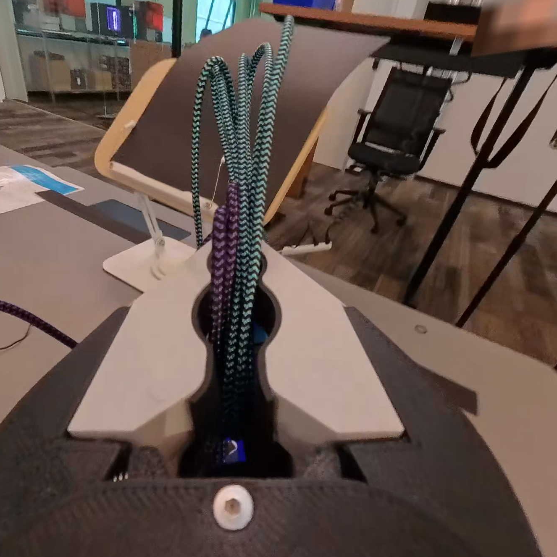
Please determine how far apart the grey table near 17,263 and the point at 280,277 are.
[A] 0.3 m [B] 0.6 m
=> [B]
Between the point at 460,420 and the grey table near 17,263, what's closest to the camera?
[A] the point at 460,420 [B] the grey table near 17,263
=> [A]
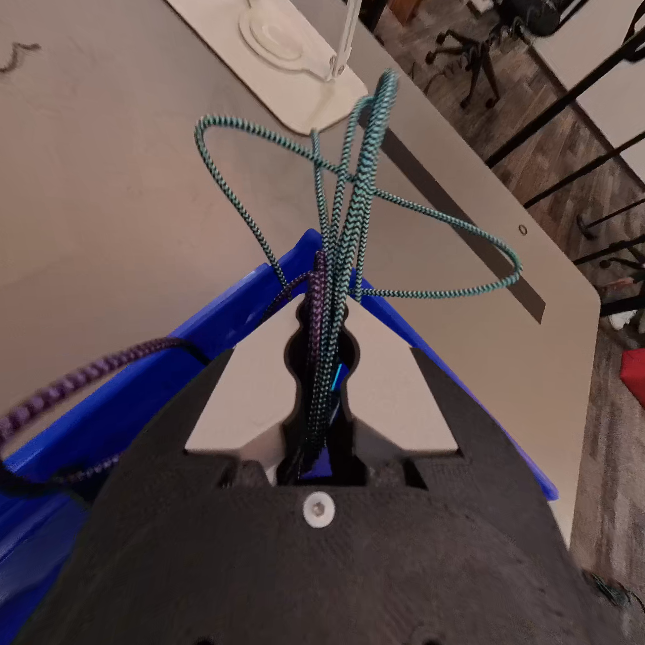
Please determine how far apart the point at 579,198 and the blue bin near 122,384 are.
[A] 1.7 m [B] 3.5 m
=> [B]
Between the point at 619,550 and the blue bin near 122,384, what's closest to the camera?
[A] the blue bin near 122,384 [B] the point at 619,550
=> [A]
